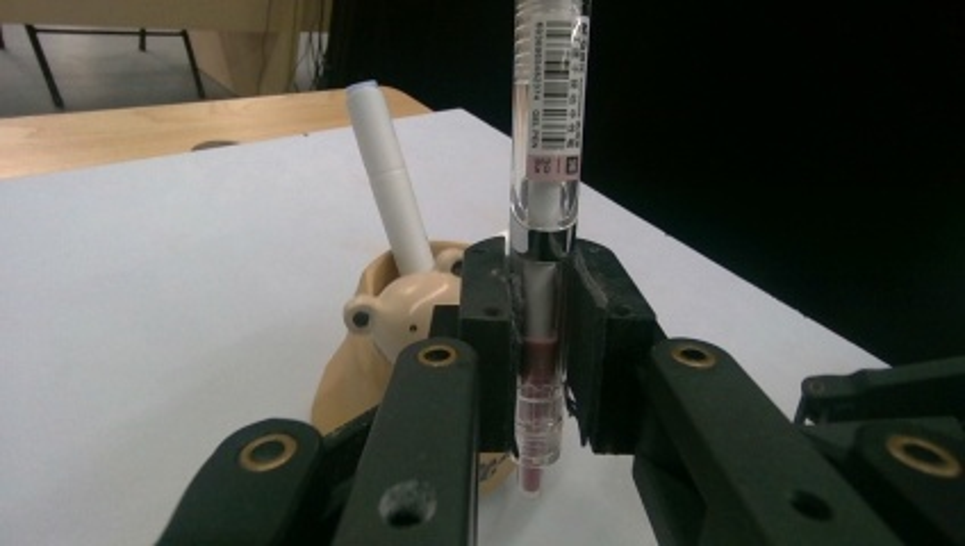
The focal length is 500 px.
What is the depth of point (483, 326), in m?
0.077
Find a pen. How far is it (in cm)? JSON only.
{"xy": [551, 176], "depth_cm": 8.6}
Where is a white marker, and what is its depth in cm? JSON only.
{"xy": [374, 128], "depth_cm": 15.3}
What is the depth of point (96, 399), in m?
0.179
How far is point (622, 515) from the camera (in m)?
0.211
